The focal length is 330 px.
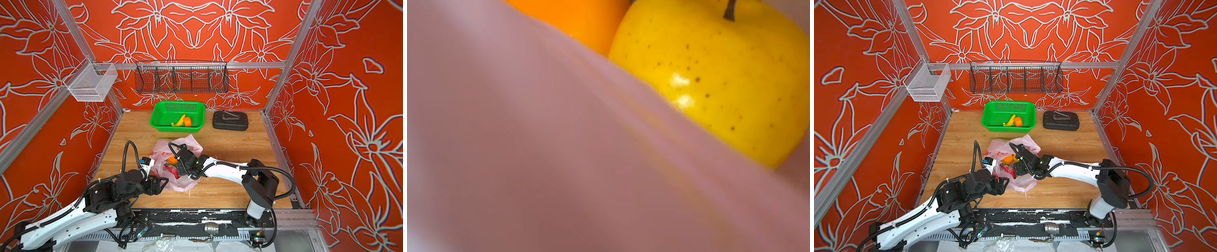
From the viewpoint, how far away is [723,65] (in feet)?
0.32

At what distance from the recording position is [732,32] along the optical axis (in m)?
0.10

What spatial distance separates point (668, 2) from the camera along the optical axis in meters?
0.11

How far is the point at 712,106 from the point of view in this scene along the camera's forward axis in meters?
0.10

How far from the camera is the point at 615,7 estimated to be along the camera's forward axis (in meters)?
0.13

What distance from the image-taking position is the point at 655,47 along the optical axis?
10.3 cm

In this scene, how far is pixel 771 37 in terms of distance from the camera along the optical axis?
100mm

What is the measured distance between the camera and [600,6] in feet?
0.40
